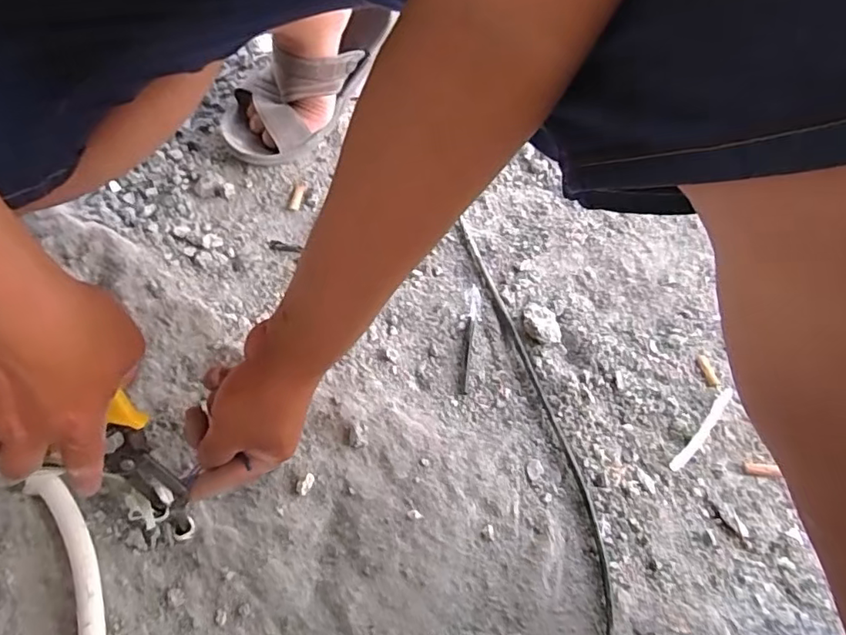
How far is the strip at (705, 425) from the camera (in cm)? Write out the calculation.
Edges: (732, 389), (673, 471)
True size ≈ 8.9 cm
Size in the image = √((732 - 673)² + (471 - 389)²) = 101 px
Focal length ≈ 530 px
Depth = focal length × true size / size in the image = 530 × 8.9 / 101 = 46.7 cm
